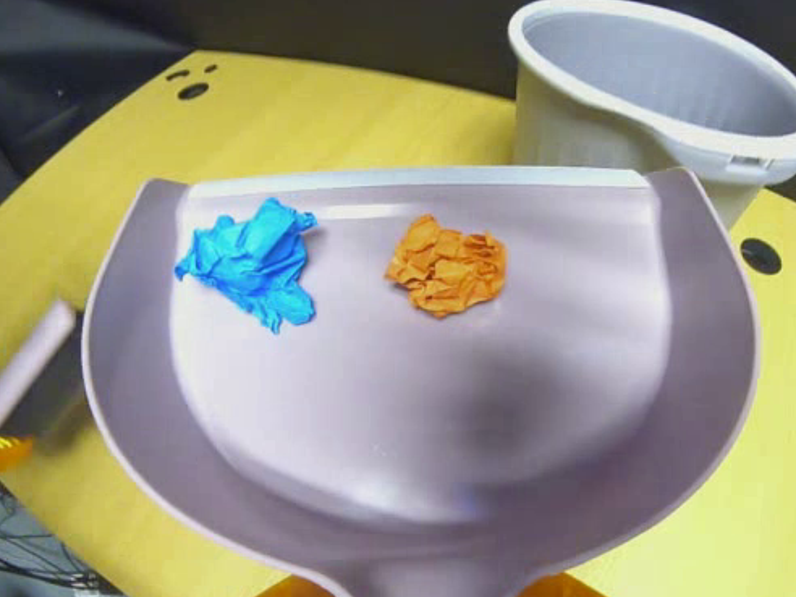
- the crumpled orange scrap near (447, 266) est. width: 3.8 centimeters
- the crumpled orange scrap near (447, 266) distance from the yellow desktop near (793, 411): 34.0 centimeters
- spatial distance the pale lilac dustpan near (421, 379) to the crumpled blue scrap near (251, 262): 7.0 centimeters
